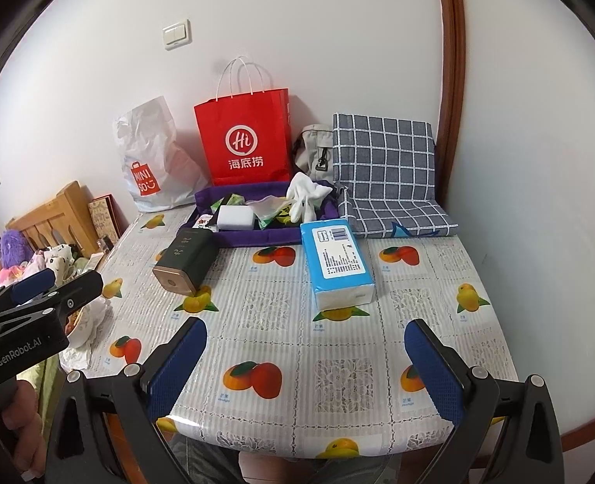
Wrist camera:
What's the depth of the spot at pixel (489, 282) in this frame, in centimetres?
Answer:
48.0 cm
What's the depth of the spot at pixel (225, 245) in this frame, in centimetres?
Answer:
48.6 cm
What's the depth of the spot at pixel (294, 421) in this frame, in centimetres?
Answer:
23.9 cm
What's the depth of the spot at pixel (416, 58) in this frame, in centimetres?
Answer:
48.6 cm
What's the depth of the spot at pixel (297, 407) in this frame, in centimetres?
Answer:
25.4 cm
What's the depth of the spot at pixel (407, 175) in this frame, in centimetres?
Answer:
54.0 cm
